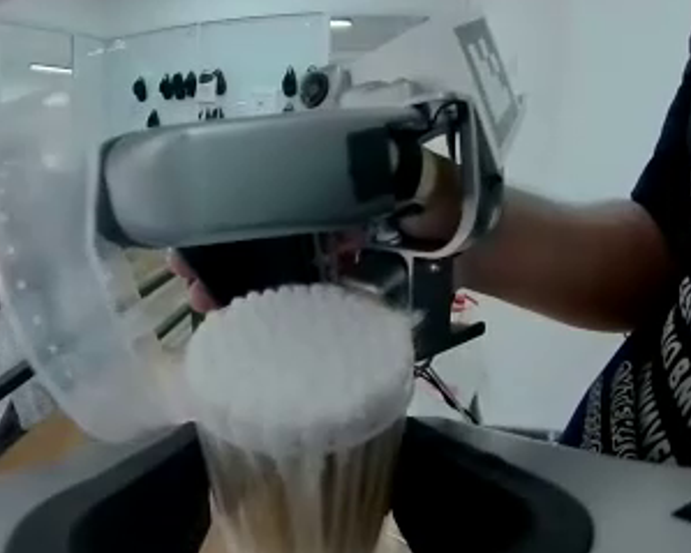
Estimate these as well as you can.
What is the depth value of the surface at column 239, row 89 in feet? Digits only.
9.7
What distance separates the surface at column 576, row 59 from the camera in feet? Digits only.
3.3
In this picture, how far from the camera is the surface at column 389, row 10 in feet? Digits only.
8.4
